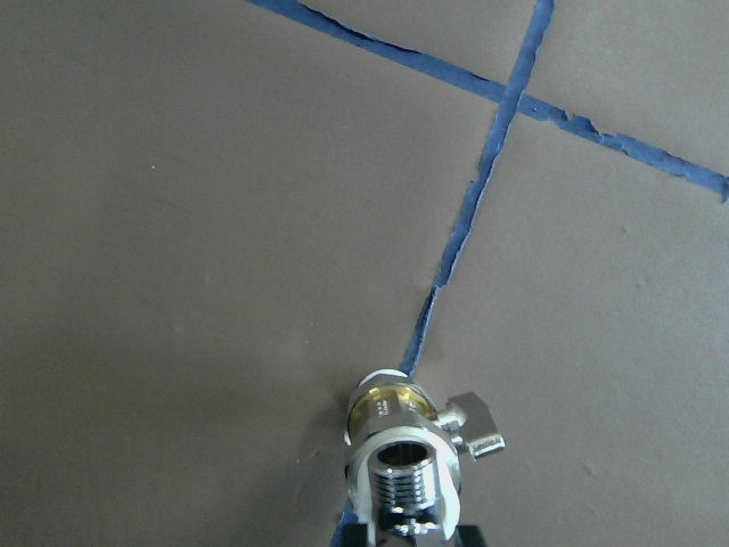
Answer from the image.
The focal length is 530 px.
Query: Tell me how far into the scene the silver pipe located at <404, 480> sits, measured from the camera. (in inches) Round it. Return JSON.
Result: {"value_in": 7}
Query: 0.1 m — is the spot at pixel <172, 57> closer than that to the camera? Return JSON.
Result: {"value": false}
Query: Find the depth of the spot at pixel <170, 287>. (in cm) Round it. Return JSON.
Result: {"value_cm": 26}
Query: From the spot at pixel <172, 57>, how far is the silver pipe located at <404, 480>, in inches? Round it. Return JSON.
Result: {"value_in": 9}
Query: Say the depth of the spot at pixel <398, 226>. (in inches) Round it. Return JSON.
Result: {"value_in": 11}
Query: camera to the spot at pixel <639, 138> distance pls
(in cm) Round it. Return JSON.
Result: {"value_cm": 28}
